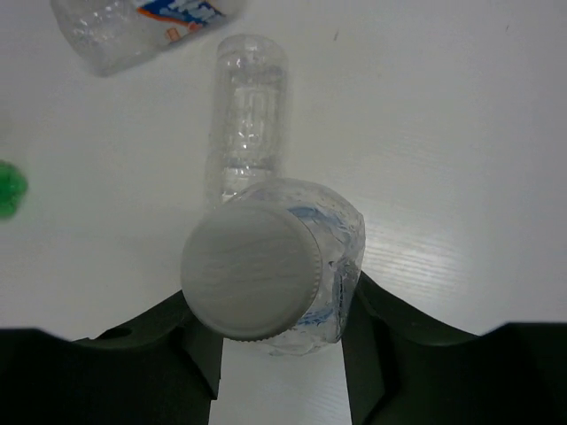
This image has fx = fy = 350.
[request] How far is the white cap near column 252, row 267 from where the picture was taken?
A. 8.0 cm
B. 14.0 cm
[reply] A
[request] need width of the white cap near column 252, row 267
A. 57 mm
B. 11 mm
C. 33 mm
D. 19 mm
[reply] C
